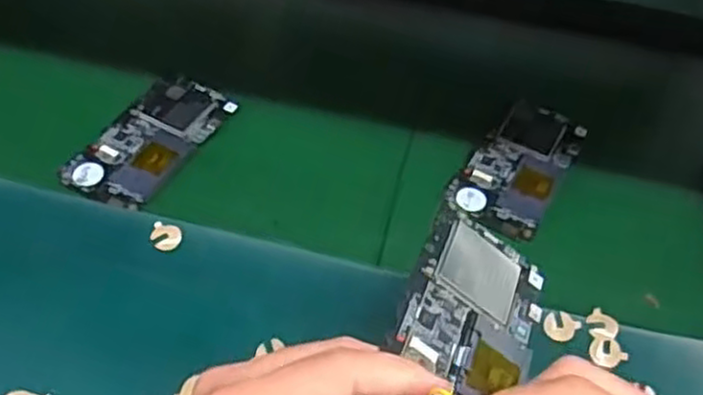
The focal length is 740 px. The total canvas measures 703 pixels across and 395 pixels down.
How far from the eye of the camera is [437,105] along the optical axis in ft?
2.39

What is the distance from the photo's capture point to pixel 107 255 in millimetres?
447

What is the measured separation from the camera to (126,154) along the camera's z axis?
51.1 centimetres

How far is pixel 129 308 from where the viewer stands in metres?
0.43

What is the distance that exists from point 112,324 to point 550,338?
0.25 metres

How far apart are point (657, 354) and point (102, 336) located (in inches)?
12.41

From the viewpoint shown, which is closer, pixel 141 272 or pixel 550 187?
pixel 141 272

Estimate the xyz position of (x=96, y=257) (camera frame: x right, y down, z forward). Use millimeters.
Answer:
(-155, 36, 446)

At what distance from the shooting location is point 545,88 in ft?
2.36

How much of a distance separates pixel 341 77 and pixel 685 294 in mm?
414

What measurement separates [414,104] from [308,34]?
5.52 inches

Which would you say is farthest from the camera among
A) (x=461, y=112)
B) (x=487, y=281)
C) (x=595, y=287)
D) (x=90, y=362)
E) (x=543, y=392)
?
(x=461, y=112)

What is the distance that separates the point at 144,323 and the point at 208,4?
0.47 m

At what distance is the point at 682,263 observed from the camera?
1.566 ft

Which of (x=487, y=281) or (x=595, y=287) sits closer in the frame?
(x=487, y=281)

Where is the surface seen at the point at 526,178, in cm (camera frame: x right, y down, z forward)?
(12.1, -1.3, 51.3)

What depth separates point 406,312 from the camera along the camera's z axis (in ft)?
1.03

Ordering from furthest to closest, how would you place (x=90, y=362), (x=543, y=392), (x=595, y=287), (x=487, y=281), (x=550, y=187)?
(x=550, y=187) → (x=595, y=287) → (x=90, y=362) → (x=487, y=281) → (x=543, y=392)

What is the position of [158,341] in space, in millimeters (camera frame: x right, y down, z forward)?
(-107, 80, 410)

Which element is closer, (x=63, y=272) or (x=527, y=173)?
(x=63, y=272)

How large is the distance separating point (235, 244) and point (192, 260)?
0.03 metres

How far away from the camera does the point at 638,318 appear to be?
0.45 metres

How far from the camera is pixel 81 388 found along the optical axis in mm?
396
